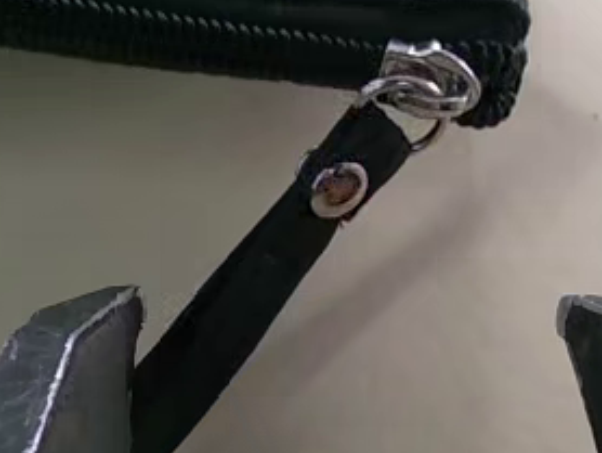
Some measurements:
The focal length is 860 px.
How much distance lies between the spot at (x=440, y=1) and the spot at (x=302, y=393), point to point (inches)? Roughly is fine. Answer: The Euclidean distance from the spot at (x=440, y=1) to the spot at (x=302, y=393) measures 2 inches.
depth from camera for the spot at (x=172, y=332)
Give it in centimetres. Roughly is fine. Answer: From where the picture was taken, the spot at (x=172, y=332) is about 10 centimetres away.
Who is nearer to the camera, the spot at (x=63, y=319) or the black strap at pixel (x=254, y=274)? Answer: Of the spot at (x=63, y=319) and the black strap at pixel (x=254, y=274), the one in front from the camera's view is the spot at (x=63, y=319).
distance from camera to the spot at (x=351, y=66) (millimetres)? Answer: The spot at (x=351, y=66) is at a depth of 106 millimetres.
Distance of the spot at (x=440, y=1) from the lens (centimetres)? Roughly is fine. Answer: Seen from the camera, the spot at (x=440, y=1) lies at a depth of 10 centimetres.
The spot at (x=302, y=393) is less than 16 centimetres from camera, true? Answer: yes
